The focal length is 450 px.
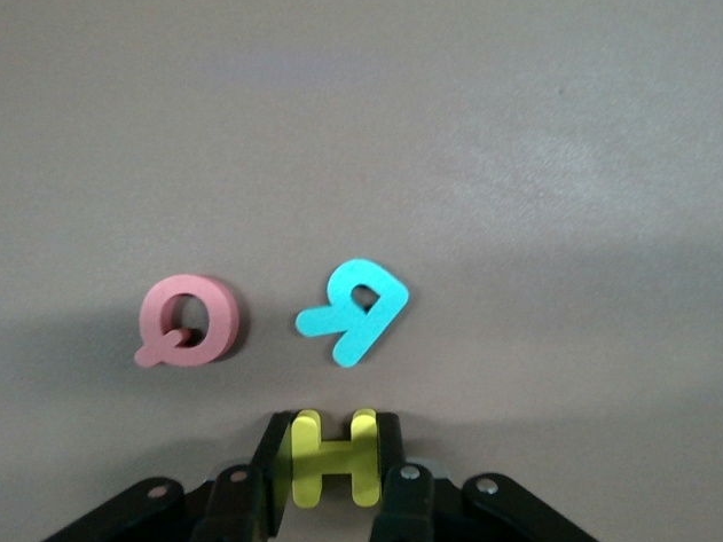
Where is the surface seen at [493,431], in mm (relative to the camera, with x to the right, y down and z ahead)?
(46, 56, 154)

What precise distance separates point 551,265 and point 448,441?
7.1 centimetres

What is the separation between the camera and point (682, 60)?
0.490ft

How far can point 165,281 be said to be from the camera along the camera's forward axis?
5.92 inches

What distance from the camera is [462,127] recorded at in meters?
0.15

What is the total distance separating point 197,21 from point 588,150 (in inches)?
5.69

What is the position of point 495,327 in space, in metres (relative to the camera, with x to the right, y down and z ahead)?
(0.047, 0.020, 0.154)

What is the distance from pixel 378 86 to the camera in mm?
155

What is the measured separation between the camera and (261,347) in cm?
15.8

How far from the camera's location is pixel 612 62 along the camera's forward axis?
0.494 feet

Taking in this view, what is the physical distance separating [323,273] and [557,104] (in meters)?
0.10

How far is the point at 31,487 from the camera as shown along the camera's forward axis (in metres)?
0.16

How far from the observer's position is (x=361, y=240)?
0.511 feet

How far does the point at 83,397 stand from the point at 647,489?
20.5 centimetres

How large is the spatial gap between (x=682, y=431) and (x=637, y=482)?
0.078 ft

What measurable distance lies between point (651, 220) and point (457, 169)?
69mm

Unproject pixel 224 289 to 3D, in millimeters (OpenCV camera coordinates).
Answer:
(-47, 6, 153)

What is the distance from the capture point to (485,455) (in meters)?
0.15
